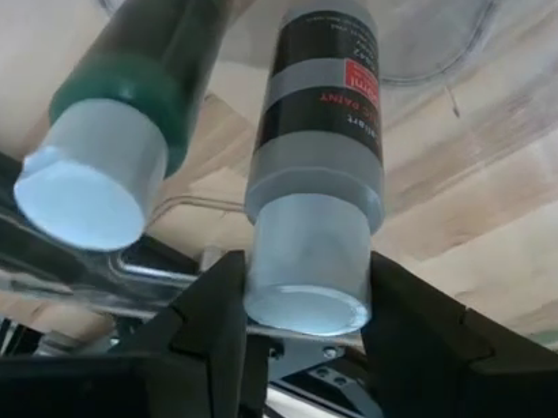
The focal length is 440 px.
Q1. To carry something from the green bottle @ (x=128, y=97) over to the grey paint bottle @ (x=316, y=180), which direction in the camera image does the arm travel, right or left?
A1. right

Q2. If the green bottle @ (x=128, y=97) were slid straight up to the top edge of the photo, would it still be in the right half?
A2. no

